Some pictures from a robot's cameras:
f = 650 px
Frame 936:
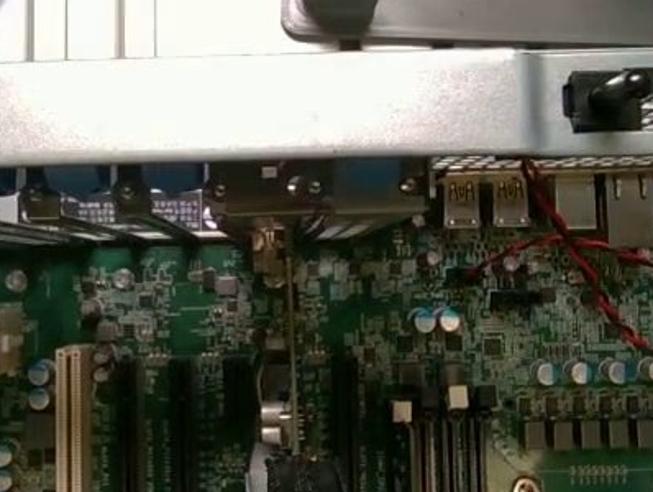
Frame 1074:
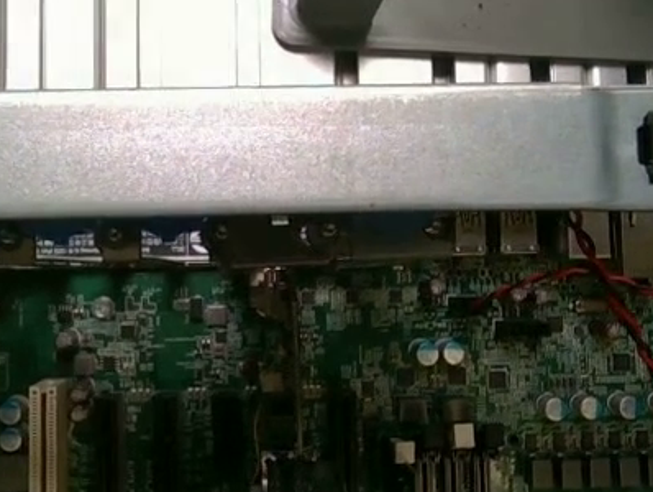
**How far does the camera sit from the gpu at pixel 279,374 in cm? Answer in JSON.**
{"answer_cm": 23.0}

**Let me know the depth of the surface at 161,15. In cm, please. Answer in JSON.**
{"answer_cm": 24.9}

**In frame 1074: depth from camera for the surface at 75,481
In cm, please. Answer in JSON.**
{"answer_cm": 21.8}

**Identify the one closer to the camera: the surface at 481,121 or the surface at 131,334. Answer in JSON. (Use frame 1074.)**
{"answer": "surface at 481,121"}

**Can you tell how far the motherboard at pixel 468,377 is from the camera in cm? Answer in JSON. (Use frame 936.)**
{"answer_cm": 25.3}

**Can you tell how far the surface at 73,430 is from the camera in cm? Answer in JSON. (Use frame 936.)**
{"answer_cm": 22.7}

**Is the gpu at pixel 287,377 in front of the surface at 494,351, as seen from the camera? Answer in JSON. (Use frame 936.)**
{"answer": true}

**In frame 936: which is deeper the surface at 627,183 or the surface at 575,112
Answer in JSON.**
{"answer": "surface at 627,183"}

